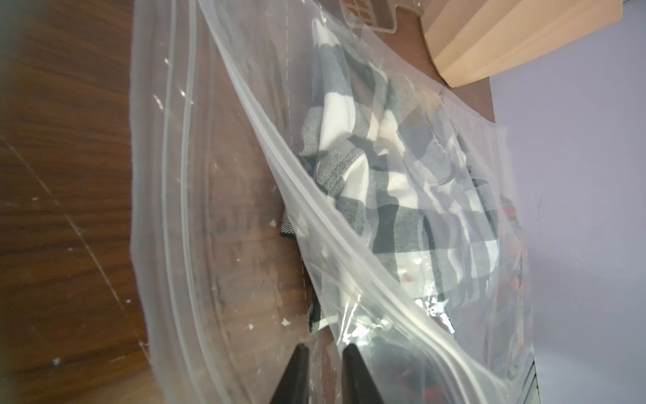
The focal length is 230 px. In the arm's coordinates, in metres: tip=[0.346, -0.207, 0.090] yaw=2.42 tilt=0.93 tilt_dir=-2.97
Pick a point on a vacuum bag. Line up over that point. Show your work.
Vacuum bag: pixel (227, 175)
Where the gripper would land: (256, 310)
Gap right in the image ~ -0.025 m
Gap up in the image ~ 0.078 m
Image right, in the arm's axes = (cos(yaw), sin(yaw)) = (cos(2.42), sin(2.42)) = (-0.751, 0.661)
Image up, in the arm's axes = (-sin(yaw), cos(yaw)) = (-0.661, -0.751)
Move = gap right * image right + gap up * image up = -0.025 * (-0.751, 0.661) + 0.078 * (-0.661, -0.751) = (-0.033, -0.075) m
Target = tip + move = (0.346, -0.207) + (-0.033, -0.075) = (0.313, -0.282) m
Length of the move = sqrt((-0.033)**2 + (-0.075)**2) = 0.082 m
Already lined up (within 0.02 m)? 0.082 >= 0.02, so no
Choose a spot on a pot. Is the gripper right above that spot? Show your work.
Pot: pixel (507, 35)
Where the gripper would land: (256, 310)
Gap right in the image ~ 0.251 m
Gap up in the image ~ 0.276 m
Image right, in the arm's axes = (cos(yaw), sin(yaw)) = (cos(2.42), sin(2.42)) = (-0.751, 0.661)
Image up, in the arm's axes = (-sin(yaw), cos(yaw)) = (-0.661, -0.751)
Move = gap right * image right + gap up * image up = 0.251 * (-0.751, 0.661) + 0.276 * (-0.661, -0.751) = (-0.371, -0.041) m
Target = tip + move = (0.346, -0.207) + (-0.371, -0.041) = (-0.025, -0.248) m
Length of the move = sqrt((-0.371)**2 + (-0.041)**2) = 0.373 m
Lined up (within 0.02 m)? 0.373 >= 0.02, so no
